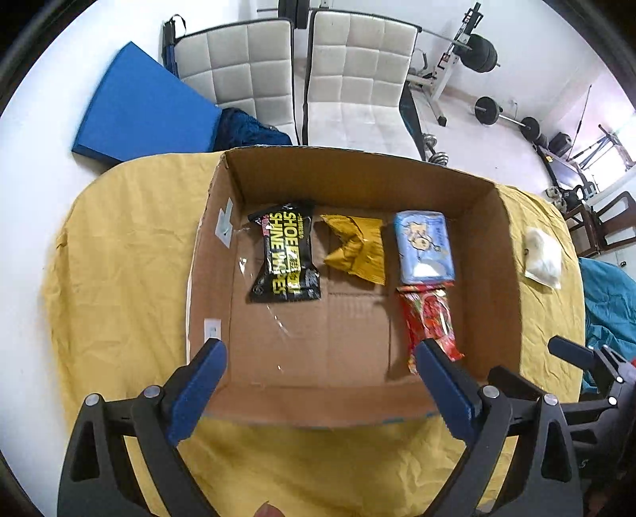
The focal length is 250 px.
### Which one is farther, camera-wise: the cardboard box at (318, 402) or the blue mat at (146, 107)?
The blue mat is further away.

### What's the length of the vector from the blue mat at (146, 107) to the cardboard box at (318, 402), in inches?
Looks like 24.8 inches.

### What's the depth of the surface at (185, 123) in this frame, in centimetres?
Maybe 47.5 centimetres.

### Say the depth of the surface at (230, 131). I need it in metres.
About 0.601 metres from the camera.

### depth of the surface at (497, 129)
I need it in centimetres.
The camera is 154.9 centimetres from the surface at (497, 129).

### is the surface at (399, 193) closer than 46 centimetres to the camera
yes

